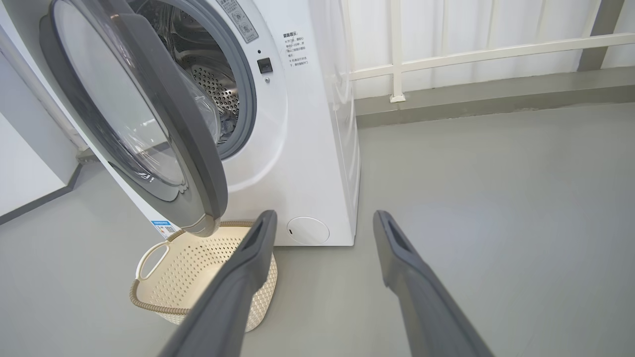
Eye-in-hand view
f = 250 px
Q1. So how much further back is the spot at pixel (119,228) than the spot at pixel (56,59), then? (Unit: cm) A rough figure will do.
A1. 48 centimetres.

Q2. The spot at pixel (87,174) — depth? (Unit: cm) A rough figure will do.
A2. 137 centimetres.

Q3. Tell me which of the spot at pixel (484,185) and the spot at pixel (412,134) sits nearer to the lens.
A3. The spot at pixel (484,185).

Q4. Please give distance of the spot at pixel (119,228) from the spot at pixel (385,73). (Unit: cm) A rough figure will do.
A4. 125 centimetres.

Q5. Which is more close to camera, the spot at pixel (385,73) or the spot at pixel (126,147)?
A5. The spot at pixel (126,147).

